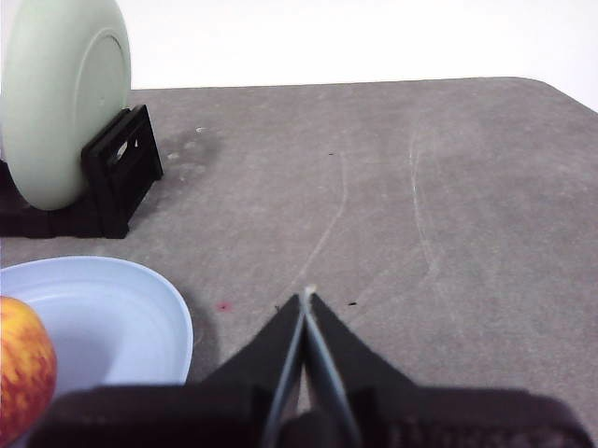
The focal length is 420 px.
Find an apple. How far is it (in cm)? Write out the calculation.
Location: (21, 359)
Endpoints: (28, 305), (28, 427)
Span in the image = 427 - 305 = 122 px
Real span ≈ 5.8 cm
Distance from the camera = focal length * real span / span in the image = 420 * 5.8 / 122 = 20.0 cm
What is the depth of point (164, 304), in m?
0.271
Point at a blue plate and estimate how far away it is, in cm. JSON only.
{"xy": [111, 307], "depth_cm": 28.7}
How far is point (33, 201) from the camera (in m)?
0.315
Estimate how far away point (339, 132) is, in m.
0.540
